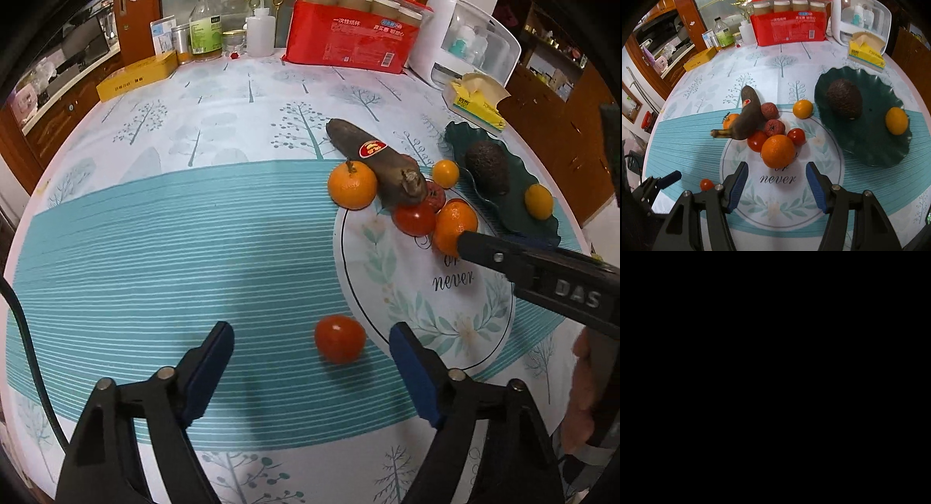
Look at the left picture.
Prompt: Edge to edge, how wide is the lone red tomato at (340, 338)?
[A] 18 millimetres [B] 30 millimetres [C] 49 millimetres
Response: B

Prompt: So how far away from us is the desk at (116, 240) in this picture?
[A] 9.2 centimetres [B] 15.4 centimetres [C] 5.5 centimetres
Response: B

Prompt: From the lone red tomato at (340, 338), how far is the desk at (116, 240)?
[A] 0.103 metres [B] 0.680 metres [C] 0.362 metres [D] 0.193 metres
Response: D

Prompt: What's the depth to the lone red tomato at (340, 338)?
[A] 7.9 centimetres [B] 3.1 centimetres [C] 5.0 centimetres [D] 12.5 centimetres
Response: D

